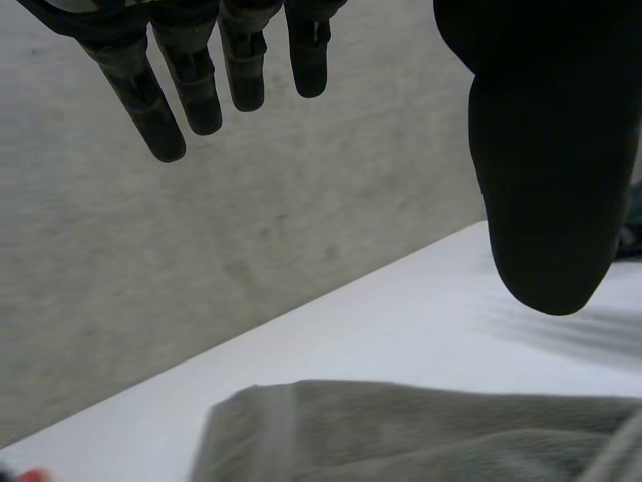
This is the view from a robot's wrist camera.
**From where the camera is, is the spot at pixel (345,121) the more distant one compared to the spot at pixel (183,392)?**
yes

**In terms of distance to the camera, which is greater: the spot at pixel (16,128) or the spot at pixel (80,457)?**
Looks like the spot at pixel (16,128).

**Which is more close to camera, the spot at pixel (18,424) or the spot at pixel (579,449)?**
The spot at pixel (579,449), by the look of it.

**Quick one: depth of the spot at pixel (510,413)?**
12.3 inches.

**From the spot at pixel (579,449), how far is the spot at pixel (16,128)?**
approx 27.6 inches

**how far apart the spot at pixel (18,424) and the spot at pixel (183,392)**
Around 9.2 inches.

